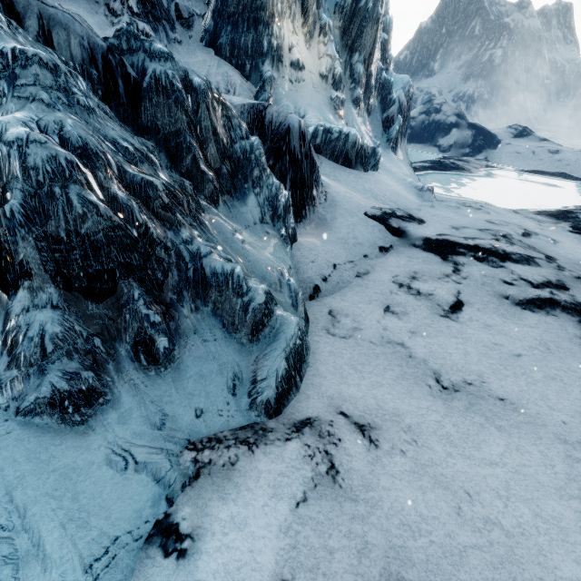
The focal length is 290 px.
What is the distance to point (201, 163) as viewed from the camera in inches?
212

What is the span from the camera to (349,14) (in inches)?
580

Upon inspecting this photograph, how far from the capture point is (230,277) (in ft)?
13.7

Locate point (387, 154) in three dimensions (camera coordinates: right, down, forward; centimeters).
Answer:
(572, -802, 1717)

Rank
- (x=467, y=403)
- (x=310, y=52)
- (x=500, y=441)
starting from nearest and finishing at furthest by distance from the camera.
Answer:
(x=500, y=441) < (x=467, y=403) < (x=310, y=52)

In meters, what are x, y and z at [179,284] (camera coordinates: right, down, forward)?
(-1.52, -0.08, 3.96)

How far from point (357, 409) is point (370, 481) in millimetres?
983

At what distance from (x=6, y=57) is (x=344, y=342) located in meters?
5.93

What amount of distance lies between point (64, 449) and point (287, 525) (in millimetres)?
2276

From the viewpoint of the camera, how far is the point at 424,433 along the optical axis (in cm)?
400

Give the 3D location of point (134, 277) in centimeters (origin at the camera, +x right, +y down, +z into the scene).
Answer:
(-188, -16, 351)

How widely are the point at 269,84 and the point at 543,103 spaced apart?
308 feet

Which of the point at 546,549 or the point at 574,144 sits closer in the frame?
the point at 546,549

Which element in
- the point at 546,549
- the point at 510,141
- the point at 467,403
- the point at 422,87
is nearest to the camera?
the point at 546,549

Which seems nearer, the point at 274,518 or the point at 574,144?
the point at 274,518

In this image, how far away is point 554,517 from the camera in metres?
3.28

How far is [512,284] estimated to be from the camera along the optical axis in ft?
24.2

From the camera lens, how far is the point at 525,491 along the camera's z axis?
349 cm

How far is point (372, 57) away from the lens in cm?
1583

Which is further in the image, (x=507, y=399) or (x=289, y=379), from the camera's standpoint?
(x=507, y=399)

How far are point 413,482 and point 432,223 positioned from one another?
9.46 metres

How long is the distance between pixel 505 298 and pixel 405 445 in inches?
202

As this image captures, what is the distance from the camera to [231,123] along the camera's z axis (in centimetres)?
612
